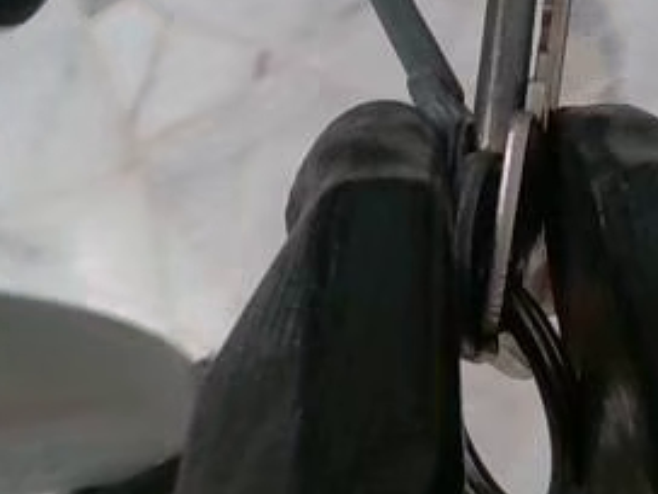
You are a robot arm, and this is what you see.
Q: What is the depth value of the surface at x=545, y=207?
A: About 84 millimeters.
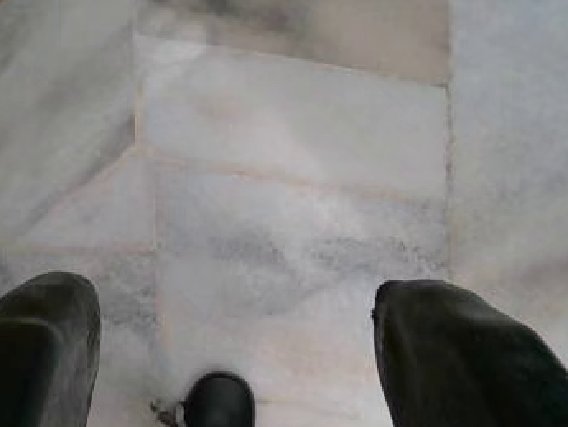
Q: What is the depth value of the surface at x=478, y=422?
A: About 69 millimeters.
